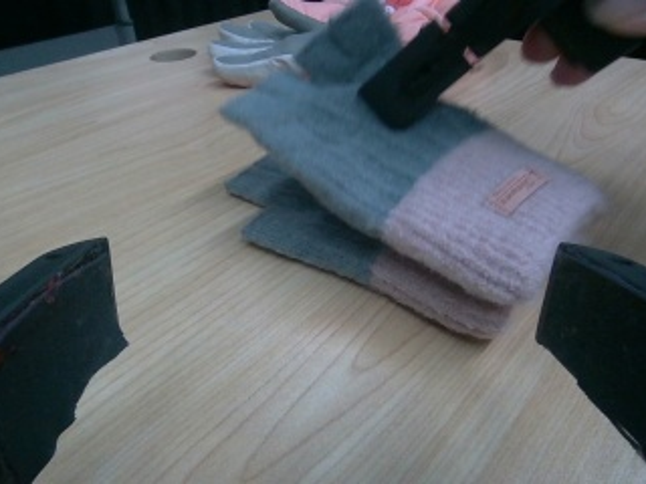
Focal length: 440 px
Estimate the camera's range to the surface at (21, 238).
20.4 cm

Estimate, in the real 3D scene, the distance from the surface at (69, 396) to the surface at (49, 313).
1.6 cm

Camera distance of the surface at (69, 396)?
7.1 cm

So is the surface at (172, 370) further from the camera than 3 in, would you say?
yes

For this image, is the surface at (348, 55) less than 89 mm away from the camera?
no

